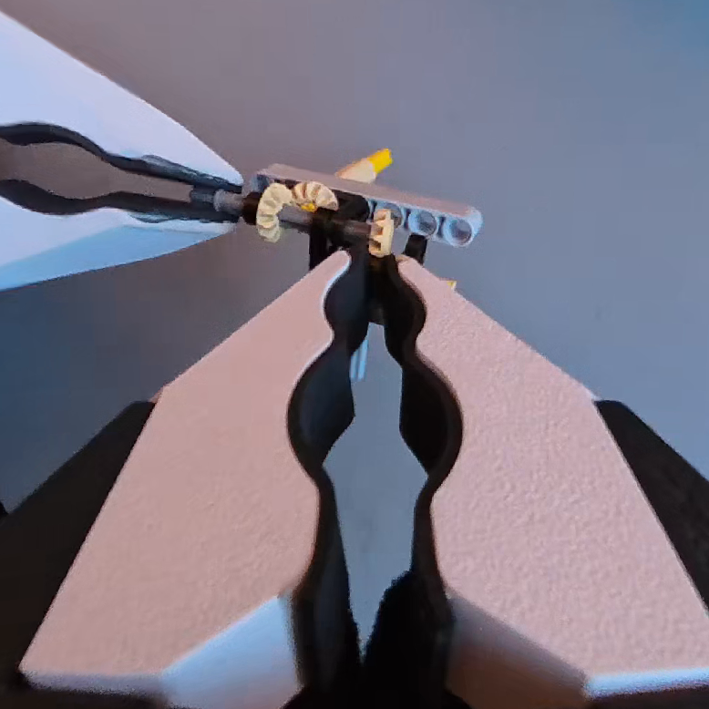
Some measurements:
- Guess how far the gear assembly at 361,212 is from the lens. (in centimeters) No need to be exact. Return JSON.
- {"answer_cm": 16}
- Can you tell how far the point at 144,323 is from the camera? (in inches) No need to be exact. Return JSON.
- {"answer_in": 10}
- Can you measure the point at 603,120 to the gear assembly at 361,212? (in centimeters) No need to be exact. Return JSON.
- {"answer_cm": 9}
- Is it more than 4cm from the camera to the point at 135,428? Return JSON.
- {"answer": true}
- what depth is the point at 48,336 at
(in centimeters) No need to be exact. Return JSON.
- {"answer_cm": 26}
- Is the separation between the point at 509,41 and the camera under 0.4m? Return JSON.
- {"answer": true}
